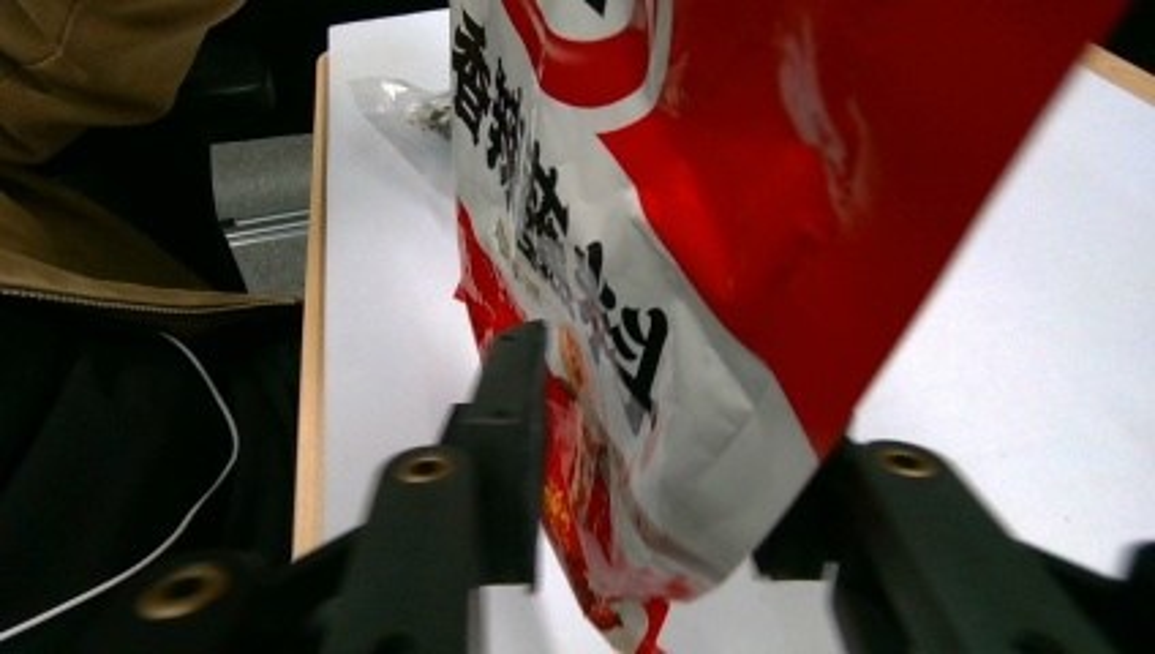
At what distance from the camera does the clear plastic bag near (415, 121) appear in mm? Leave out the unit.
354
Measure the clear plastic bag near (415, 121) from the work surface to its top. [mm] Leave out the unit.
23
